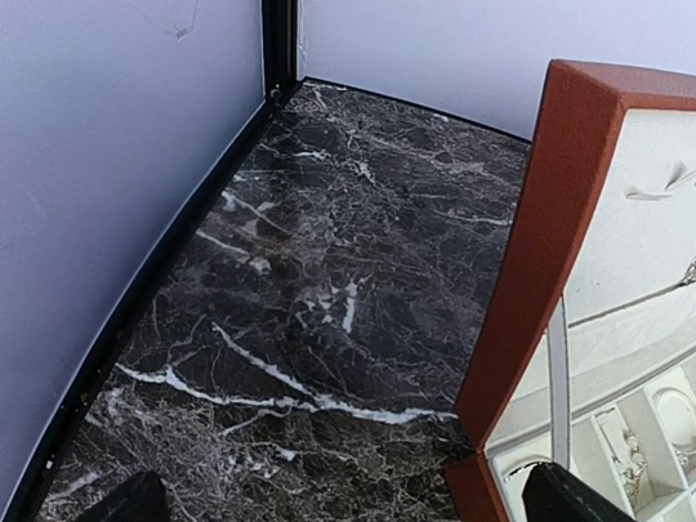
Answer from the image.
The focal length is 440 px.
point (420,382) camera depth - 27 centimetres.
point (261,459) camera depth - 24 centimetres.
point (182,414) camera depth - 25 centimetres.
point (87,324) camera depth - 29 centimetres.
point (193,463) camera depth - 23 centimetres.
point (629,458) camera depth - 24 centimetres.
